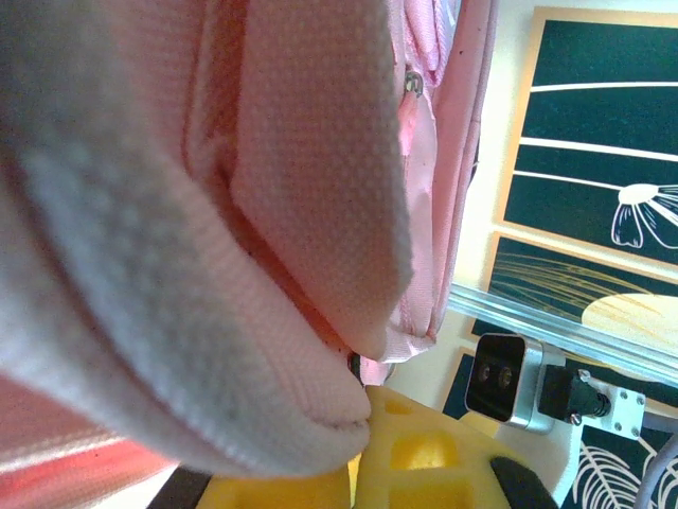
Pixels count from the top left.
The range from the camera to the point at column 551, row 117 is 17.2 inches.
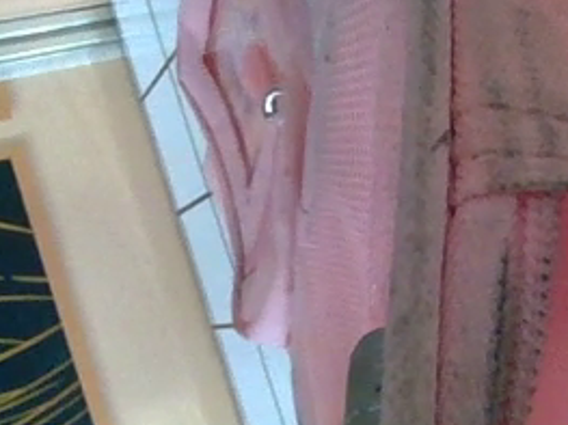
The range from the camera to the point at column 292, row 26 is 9.9 inches.
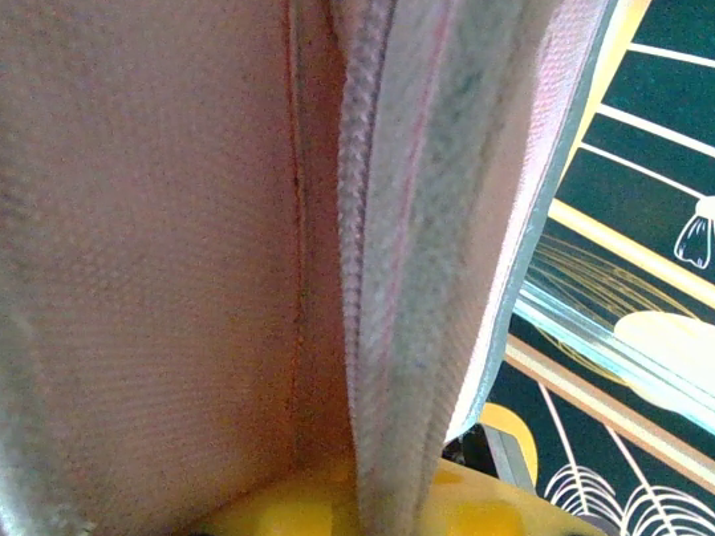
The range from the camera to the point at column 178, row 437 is 2.6 inches.
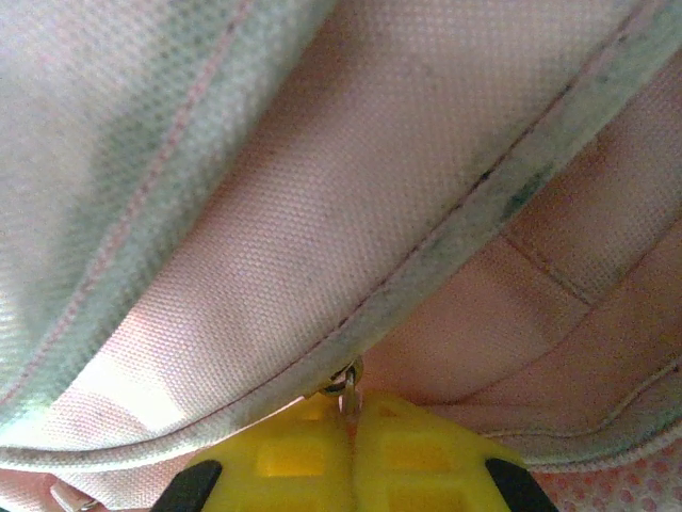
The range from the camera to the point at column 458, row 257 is 2.7 inches.
